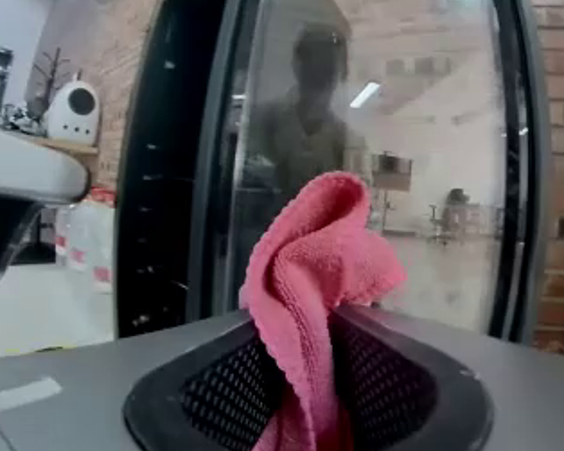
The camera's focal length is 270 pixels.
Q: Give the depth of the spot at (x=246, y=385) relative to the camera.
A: About 3.5 inches.
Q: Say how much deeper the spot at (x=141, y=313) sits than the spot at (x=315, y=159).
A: About 12.9 inches.
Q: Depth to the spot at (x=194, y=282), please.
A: About 12.2 inches.
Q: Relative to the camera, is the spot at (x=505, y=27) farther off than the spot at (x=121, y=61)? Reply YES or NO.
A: NO.
